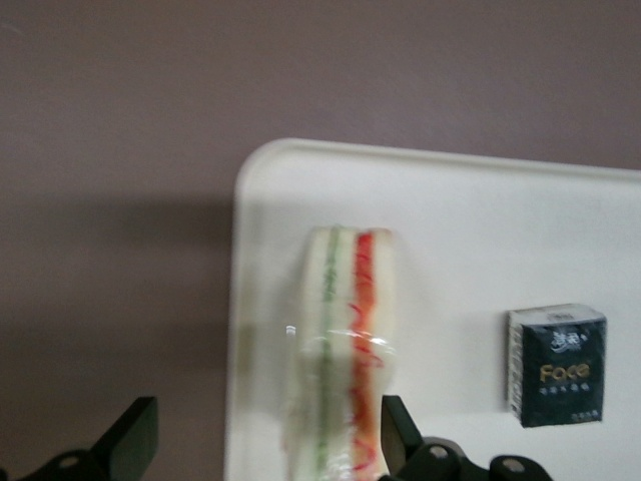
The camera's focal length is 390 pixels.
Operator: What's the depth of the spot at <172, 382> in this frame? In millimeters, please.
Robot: 271 millimeters.
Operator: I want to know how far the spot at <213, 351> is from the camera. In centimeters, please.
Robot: 26.8 centimeters.
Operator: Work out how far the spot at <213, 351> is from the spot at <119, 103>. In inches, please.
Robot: 6.8 inches.
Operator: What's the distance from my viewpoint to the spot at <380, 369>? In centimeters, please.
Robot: 20.2 centimeters.
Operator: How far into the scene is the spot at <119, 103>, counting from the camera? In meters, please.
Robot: 0.240 meters.
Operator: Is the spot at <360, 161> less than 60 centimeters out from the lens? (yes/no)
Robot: Yes.
